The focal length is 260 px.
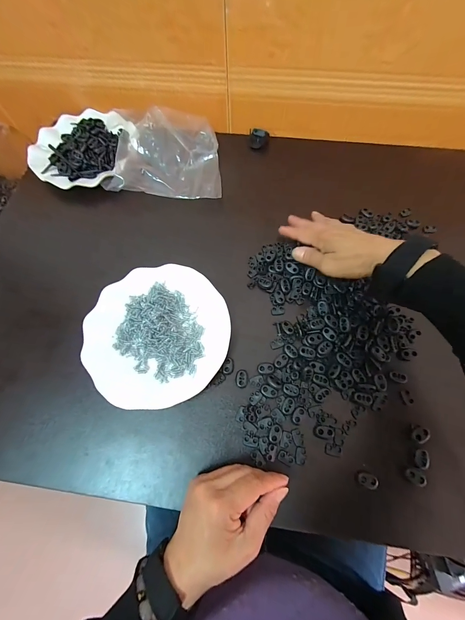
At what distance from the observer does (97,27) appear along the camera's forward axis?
14.84 inches

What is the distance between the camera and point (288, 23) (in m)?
0.36

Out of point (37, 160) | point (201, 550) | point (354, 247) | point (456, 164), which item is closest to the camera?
point (201, 550)

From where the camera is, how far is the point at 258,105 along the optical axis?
0.45 m

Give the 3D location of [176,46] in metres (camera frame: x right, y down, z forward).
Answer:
(-0.083, -0.394, 0.384)

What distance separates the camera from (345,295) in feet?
1.15

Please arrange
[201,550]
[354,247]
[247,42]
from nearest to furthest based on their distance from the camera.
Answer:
[201,550]
[354,247]
[247,42]

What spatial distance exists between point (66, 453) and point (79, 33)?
596 mm

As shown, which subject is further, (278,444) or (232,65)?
(232,65)

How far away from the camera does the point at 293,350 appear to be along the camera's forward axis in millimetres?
336

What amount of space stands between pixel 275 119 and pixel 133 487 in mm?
600

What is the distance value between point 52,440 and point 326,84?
65.4 cm

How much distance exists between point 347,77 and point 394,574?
97.6cm

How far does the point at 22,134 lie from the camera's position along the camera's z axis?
559mm

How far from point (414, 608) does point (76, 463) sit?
0.79 m

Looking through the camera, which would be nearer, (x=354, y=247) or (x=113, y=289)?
(x=354, y=247)

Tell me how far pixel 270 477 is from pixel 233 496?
0.140 feet

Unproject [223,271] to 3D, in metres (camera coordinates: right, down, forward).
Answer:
(-0.021, -0.084, 0.562)

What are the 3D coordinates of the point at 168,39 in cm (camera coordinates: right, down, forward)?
(-9.4, -39.6, 37.6)

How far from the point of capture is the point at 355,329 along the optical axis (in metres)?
0.34

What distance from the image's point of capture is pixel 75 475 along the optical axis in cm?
29.8

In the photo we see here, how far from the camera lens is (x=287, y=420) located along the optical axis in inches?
12.25

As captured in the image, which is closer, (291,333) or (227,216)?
(291,333)
